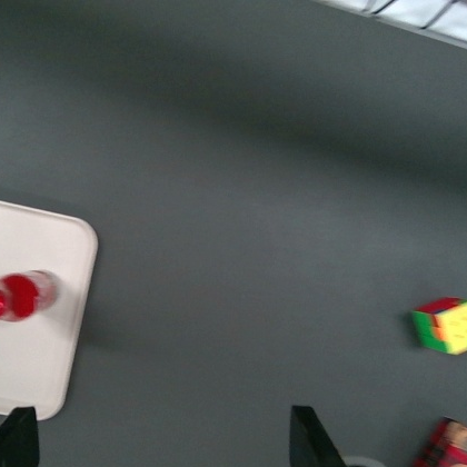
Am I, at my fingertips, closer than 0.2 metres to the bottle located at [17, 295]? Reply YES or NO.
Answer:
NO
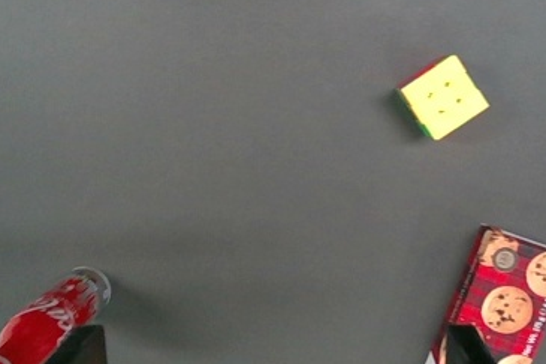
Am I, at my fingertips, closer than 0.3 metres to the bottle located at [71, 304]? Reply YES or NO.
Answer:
NO
